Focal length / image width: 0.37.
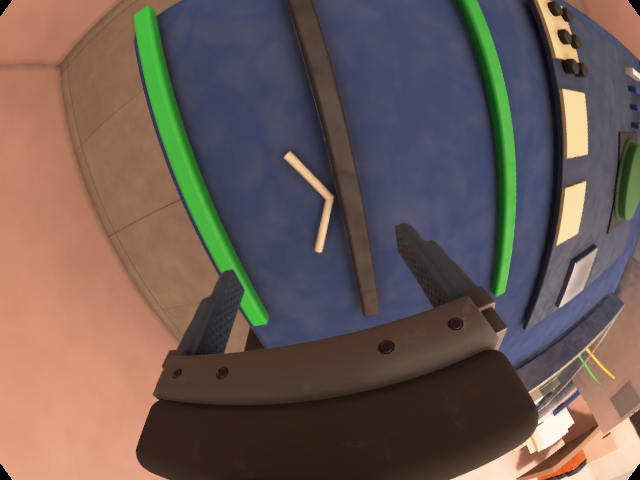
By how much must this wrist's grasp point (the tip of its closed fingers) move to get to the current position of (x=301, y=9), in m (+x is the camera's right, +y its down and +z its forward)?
(-0.014, -0.239, -0.003)

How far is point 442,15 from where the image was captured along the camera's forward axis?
0.528 feet

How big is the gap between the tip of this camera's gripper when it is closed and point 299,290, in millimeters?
177

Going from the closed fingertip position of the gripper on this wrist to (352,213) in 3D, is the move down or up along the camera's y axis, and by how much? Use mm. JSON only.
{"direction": "up", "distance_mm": 42}

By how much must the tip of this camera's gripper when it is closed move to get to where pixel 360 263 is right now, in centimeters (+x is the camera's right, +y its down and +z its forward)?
(5.2, 1.5, 12.4)

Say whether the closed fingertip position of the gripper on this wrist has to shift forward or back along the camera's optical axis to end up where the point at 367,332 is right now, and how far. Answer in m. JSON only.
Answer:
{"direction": "back", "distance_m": 0.090}

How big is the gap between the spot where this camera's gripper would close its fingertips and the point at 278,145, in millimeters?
147

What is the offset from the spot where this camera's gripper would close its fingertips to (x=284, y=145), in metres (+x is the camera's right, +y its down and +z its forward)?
(-0.034, -0.115, 0.082)

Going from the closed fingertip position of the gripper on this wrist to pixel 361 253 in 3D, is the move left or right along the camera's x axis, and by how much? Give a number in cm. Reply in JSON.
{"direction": "right", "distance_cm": 5.2}

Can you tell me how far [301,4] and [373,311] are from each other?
383 mm

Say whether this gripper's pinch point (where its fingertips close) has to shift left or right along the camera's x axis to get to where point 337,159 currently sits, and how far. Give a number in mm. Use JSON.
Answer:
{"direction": "right", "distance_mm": 21}

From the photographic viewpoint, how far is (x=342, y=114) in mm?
204

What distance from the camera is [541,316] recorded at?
37.2 centimetres

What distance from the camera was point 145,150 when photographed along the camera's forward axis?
2.834 feet

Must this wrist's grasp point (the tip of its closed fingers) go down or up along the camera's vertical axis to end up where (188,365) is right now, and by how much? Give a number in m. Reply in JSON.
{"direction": "down", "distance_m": 0.031}

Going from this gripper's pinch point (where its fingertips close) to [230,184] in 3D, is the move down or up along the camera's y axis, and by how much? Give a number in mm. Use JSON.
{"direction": "up", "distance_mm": 77}

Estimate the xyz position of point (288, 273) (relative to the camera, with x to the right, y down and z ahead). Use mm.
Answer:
(-42, 44, 307)

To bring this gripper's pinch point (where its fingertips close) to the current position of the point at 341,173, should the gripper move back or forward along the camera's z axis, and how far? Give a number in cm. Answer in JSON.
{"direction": "forward", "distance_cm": 7.6}
